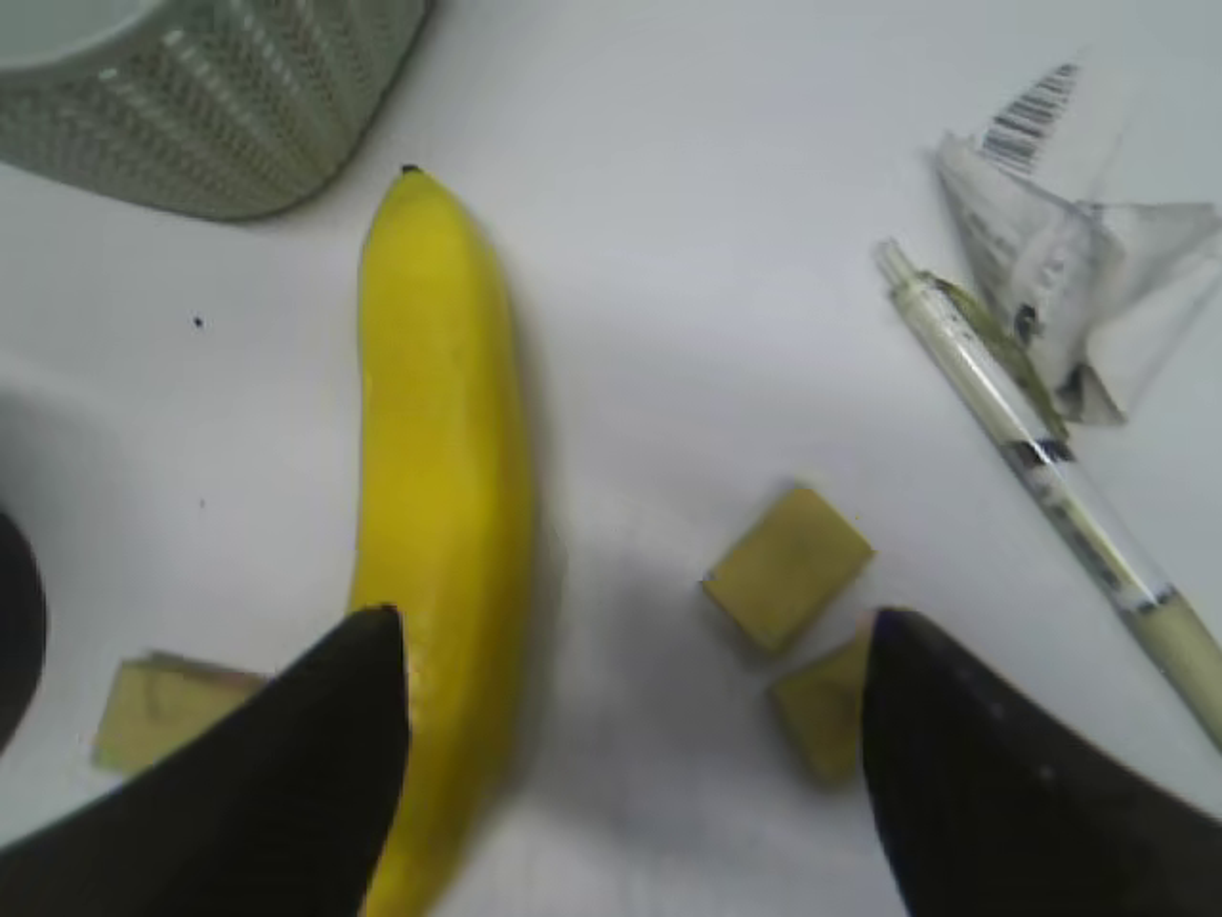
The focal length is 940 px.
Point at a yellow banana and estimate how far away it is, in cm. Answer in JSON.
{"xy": [447, 501], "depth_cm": 18.0}
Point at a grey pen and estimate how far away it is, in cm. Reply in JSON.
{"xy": [1159, 619], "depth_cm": 19.8}
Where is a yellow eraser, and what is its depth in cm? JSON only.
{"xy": [799, 554], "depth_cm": 19.9}
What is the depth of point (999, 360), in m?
0.215
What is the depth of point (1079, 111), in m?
0.228
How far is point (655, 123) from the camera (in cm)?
23.3
